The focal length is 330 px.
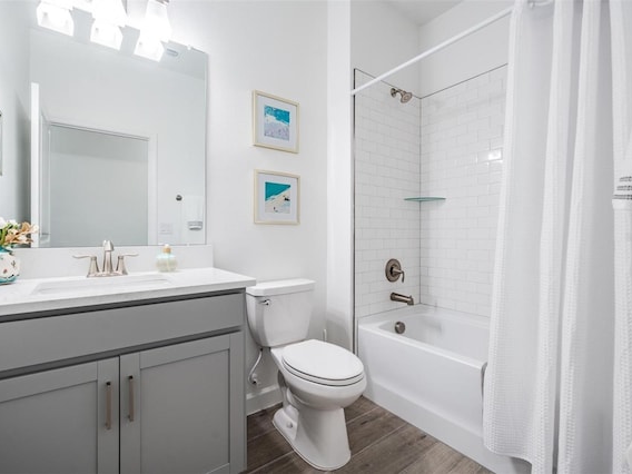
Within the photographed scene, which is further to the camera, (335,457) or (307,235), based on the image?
(307,235)

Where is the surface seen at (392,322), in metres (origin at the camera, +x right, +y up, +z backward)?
(0.54, -0.60, -2.31)

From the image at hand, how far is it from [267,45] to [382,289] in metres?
1.83

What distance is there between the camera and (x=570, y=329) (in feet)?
3.81

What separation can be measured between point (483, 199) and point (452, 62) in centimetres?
109

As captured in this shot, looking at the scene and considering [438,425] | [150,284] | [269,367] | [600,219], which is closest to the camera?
[600,219]

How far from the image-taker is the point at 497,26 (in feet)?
7.34

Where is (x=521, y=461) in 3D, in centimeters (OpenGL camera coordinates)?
(89, -98, -144)

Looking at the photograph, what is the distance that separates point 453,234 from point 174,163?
2.00m

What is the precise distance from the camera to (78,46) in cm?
149

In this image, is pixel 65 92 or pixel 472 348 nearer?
pixel 65 92

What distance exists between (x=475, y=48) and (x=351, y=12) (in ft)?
3.11

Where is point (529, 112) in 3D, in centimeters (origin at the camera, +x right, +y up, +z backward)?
(89, 52, -138)

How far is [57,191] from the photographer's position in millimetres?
1455

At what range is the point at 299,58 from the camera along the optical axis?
2227mm

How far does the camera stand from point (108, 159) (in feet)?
5.13

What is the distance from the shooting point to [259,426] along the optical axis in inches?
73.1

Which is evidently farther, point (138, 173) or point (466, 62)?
point (466, 62)

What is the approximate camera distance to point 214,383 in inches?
51.7

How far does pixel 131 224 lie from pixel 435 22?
2700 mm

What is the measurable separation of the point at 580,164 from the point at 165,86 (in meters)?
1.90

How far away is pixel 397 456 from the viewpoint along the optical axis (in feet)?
5.30

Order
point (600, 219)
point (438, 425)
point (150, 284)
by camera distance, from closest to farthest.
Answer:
point (600, 219) < point (150, 284) < point (438, 425)
